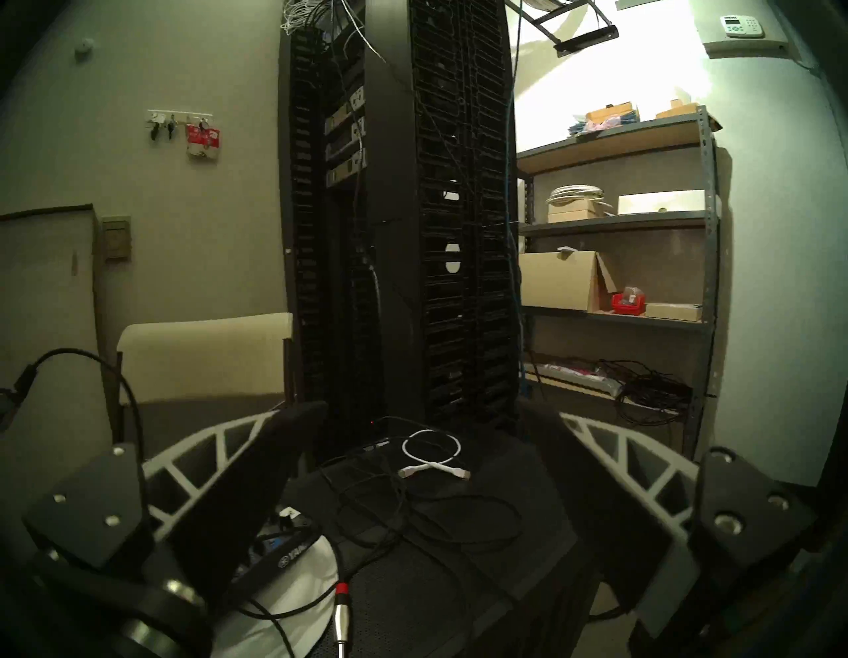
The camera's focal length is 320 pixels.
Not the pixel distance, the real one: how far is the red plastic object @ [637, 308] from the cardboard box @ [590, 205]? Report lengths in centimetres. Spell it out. Forty-eight centimetres.
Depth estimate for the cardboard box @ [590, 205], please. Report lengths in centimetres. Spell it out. One hundred thirty centimetres.
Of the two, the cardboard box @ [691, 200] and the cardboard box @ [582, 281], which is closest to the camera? The cardboard box @ [691, 200].
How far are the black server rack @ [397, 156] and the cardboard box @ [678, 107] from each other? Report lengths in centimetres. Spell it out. One hundred fifteen centimetres.
